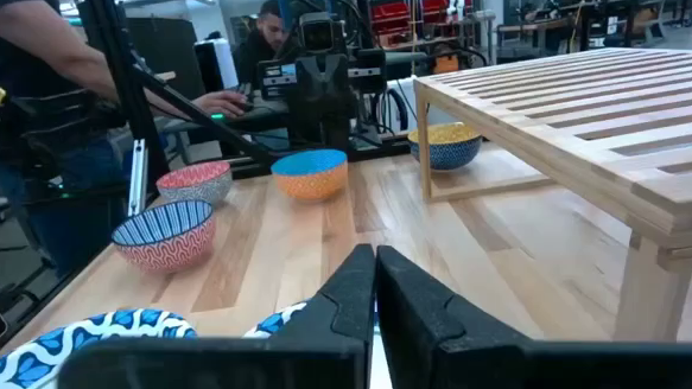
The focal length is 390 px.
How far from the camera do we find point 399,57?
4.023 ft

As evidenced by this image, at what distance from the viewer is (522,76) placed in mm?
398

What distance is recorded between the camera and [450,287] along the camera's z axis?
1.230 ft

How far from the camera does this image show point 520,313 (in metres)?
0.33

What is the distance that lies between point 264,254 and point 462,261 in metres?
0.24

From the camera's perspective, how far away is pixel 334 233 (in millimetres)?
508

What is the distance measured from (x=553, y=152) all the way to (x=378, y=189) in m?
0.43

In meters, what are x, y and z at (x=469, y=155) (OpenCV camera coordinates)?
(0.201, -0.063, 0.636)

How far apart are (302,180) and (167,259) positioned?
0.22 metres

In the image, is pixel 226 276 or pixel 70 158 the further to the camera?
pixel 70 158

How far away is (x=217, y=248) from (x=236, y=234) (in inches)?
1.62

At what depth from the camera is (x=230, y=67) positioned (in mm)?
1758

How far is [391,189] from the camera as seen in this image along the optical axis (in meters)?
0.61

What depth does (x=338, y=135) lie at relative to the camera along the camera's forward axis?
0.76 m

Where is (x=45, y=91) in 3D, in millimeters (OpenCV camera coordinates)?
(-620, -212, 778)

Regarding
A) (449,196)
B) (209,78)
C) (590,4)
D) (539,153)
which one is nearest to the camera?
(539,153)

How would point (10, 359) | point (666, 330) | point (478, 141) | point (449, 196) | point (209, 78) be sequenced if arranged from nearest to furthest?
point (666, 330) < point (10, 359) < point (449, 196) < point (478, 141) < point (209, 78)

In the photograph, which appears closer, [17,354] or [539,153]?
[539,153]

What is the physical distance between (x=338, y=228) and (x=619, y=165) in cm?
38.4

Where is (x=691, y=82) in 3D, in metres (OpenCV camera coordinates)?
(0.244, -0.079, 0.275)

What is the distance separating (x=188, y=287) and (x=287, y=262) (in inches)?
4.57

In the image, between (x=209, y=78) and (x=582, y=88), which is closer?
(x=582, y=88)

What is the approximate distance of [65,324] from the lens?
40.5 cm
